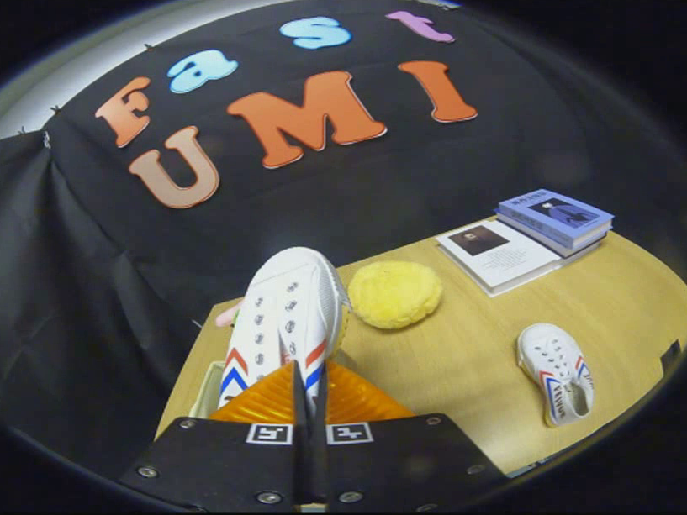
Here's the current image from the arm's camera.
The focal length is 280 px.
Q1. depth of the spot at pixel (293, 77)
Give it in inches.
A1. 24.1 in

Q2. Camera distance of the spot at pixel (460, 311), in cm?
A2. 46.3 cm

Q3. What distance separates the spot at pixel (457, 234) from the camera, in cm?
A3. 68.0 cm

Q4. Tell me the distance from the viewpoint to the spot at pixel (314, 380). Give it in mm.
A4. 123 mm

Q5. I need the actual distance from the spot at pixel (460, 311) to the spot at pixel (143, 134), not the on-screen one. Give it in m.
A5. 1.022 m

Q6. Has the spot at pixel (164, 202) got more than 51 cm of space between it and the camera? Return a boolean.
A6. True

